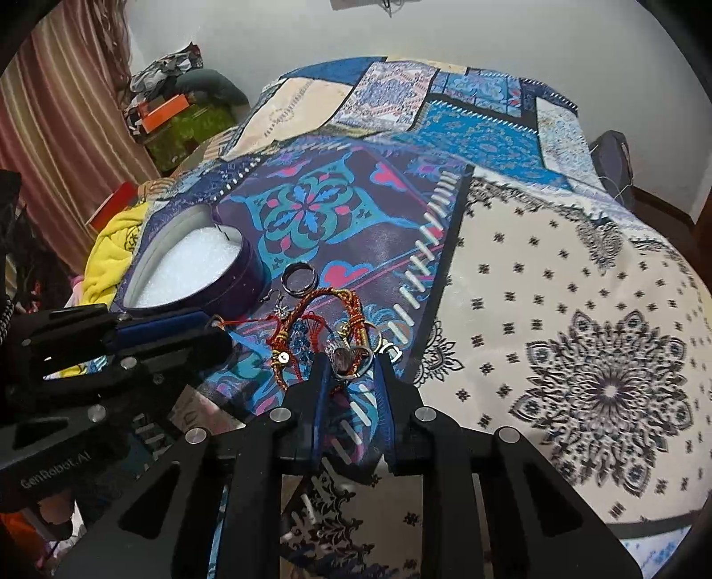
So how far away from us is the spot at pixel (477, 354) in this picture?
approximately 5.2 inches
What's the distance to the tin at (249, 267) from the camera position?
approximately 6.1 inches
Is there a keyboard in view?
no
